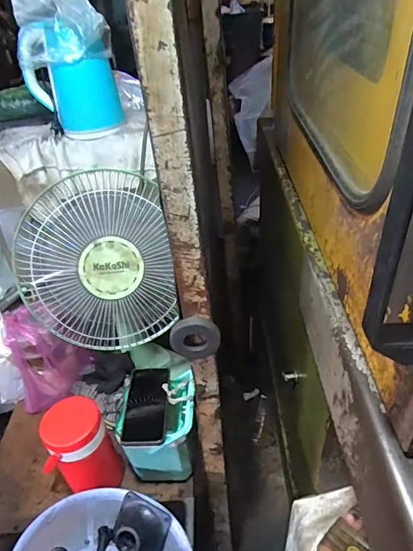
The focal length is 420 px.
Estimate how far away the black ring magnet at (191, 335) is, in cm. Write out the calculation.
Edges: (169, 338), (220, 338)
Actual size ~ 7.1 cm
Size in the image = 220 - 169 = 51 px
Distance from the camera = focal length * actual size / size in the image = 420 * 7.1 / 51 = 58.5 cm
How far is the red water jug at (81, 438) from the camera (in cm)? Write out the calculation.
Edges: (79, 396), (79, 492)
Actual size ~ 18.0 cm
Size in the image = 492 - 396 = 96 px
Distance from the camera = focal length * actual size / size in the image = 420 * 18.0 / 96 = 78.8 cm
